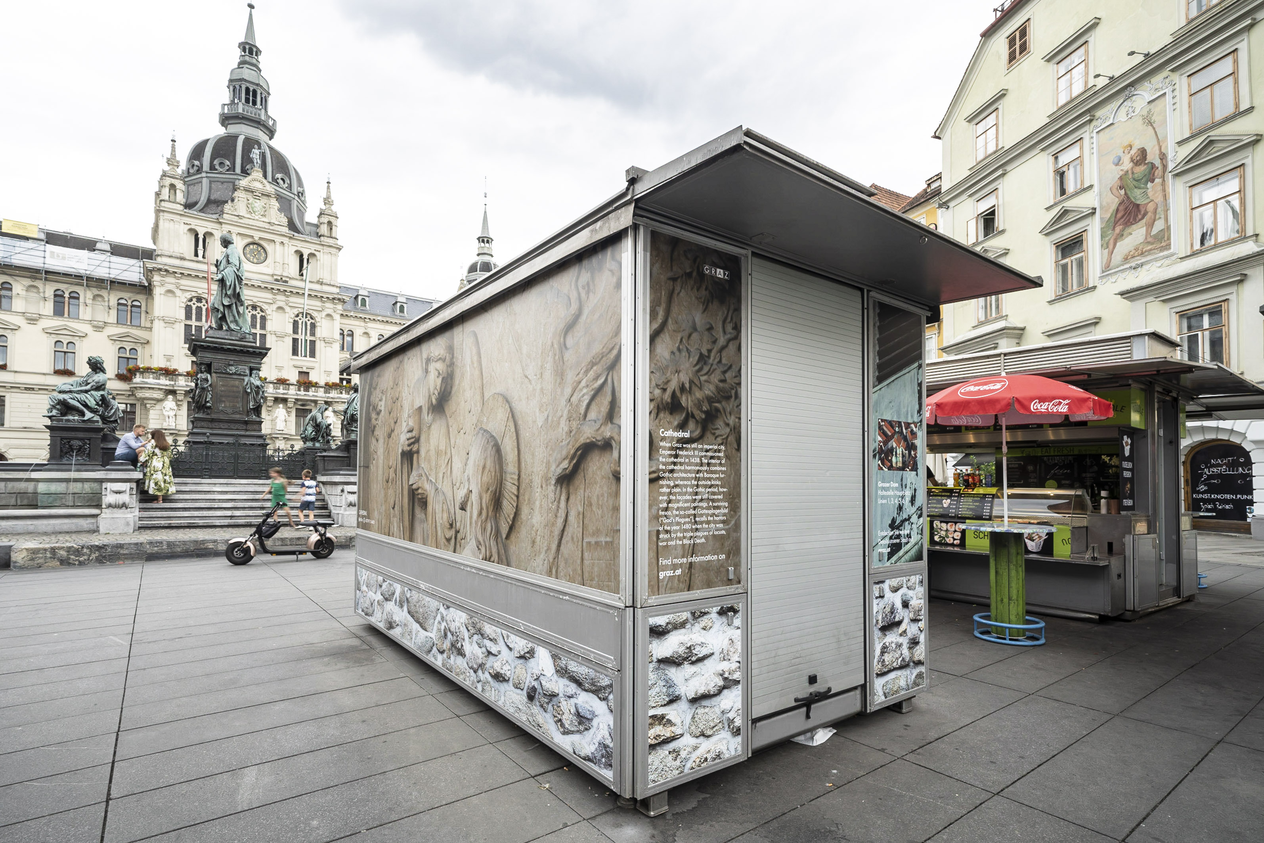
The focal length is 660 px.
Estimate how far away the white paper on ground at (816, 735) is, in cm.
410.9
